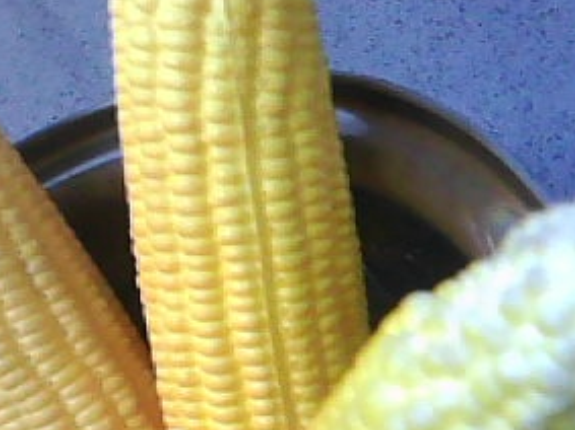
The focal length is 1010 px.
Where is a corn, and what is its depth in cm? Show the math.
Position in the image: (234, 171)
Edge pixels: (133, 228), (349, 199)
Size in the image = √((349 − 133)² + (228 − 199)²) = 218 px
True size ≈ 4.4 cm
Depth = focal length × true size / size in the image = 1010 × 4.4 / 218 = 20.4 cm
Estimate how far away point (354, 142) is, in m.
0.225
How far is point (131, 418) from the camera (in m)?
0.242
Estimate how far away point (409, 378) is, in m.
0.123
